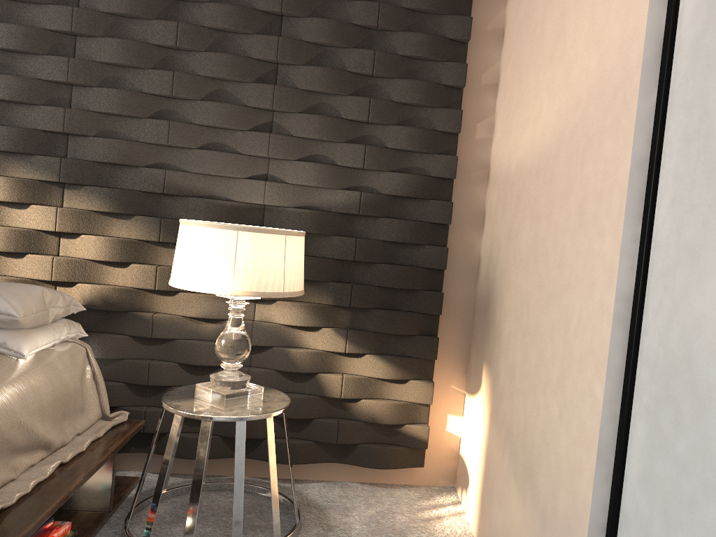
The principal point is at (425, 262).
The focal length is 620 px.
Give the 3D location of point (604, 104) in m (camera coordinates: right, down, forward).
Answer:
(0.44, -0.38, 1.50)

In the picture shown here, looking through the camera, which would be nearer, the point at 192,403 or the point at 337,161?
the point at 192,403

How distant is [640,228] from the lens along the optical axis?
1328 millimetres

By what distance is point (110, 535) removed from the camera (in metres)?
2.11

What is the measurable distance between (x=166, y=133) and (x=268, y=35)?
22.9 inches

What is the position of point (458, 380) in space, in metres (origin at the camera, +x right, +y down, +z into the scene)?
(0.15, 0.54, 2.81)

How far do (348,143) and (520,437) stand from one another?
1.41 meters

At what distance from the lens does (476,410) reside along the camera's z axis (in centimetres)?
255

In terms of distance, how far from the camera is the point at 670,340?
119 centimetres

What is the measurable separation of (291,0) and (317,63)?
268 mm

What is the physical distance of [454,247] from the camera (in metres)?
2.78

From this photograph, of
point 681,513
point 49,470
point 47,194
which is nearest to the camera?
point 681,513

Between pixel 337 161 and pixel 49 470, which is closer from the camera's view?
pixel 49 470

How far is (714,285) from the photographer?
106 cm

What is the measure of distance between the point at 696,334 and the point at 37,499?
1.82 metres

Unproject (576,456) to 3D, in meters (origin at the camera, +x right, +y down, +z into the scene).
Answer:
(0.36, 0.46, 1.45)

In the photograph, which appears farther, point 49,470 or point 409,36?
point 409,36

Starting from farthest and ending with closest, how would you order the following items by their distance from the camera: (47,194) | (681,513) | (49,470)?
1. (47,194)
2. (49,470)
3. (681,513)

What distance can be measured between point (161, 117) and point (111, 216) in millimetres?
454

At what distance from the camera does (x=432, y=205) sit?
2.68 m

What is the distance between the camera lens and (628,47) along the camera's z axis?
4.54 ft

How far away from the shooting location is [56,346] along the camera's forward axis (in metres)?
2.34

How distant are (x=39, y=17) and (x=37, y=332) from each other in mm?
1263
